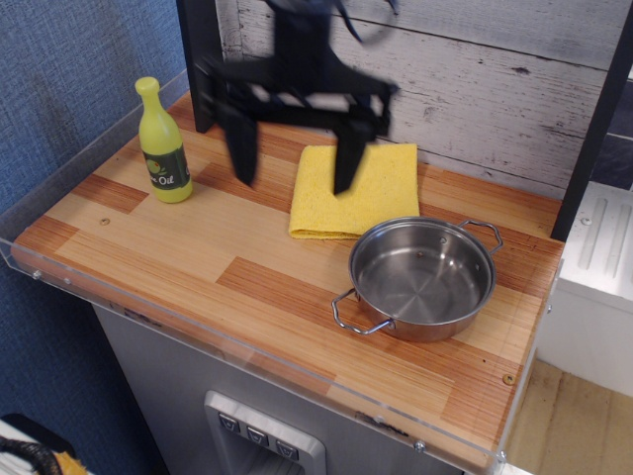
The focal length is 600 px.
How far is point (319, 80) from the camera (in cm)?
30.1
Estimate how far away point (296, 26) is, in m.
0.283
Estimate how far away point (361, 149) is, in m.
0.324
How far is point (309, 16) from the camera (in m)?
0.271
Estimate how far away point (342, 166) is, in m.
0.334
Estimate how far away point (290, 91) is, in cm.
30.5
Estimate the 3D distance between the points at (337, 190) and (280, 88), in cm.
7.1
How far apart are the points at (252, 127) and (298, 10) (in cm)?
8.3
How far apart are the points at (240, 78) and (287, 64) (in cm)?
2.7
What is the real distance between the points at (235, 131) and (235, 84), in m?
0.026
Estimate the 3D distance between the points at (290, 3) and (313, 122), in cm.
7.0
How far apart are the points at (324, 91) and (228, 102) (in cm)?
5.2
